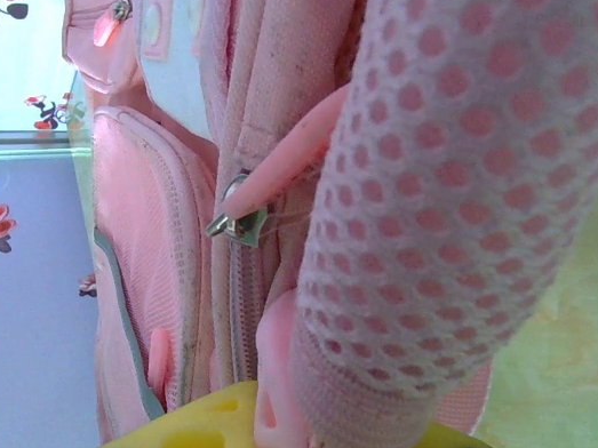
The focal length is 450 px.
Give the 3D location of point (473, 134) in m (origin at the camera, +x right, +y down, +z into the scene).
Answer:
(0.016, -0.008, 0.042)

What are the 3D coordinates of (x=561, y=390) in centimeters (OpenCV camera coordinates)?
(7.3, 4.6, 12.5)

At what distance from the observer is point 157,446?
6.5 cm

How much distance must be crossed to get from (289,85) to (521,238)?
0.049 metres

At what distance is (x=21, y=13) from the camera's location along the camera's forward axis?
43.5 cm

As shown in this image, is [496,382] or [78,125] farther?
[78,125]

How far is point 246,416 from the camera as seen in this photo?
0.074m

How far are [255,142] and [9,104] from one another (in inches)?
25.15

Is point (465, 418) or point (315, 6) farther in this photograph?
point (465, 418)

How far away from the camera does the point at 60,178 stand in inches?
27.03

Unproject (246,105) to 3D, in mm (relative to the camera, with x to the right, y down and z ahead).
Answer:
(-10, -22, 84)

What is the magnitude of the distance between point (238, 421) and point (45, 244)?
2.258 ft

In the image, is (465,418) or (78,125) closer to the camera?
(465,418)

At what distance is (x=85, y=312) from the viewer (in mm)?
656

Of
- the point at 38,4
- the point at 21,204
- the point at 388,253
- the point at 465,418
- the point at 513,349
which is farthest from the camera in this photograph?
the point at 21,204

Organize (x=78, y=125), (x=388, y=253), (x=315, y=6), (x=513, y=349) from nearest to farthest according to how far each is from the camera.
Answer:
(x=388, y=253) → (x=315, y=6) → (x=513, y=349) → (x=78, y=125)

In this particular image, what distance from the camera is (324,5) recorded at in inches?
3.01

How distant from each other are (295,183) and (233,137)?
0.063 feet

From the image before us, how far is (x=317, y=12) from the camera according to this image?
7.7 centimetres

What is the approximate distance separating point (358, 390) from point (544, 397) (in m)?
0.100

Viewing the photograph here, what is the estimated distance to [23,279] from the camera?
62.2 cm

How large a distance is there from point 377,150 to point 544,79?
1.6 centimetres

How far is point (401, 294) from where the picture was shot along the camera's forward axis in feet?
0.165
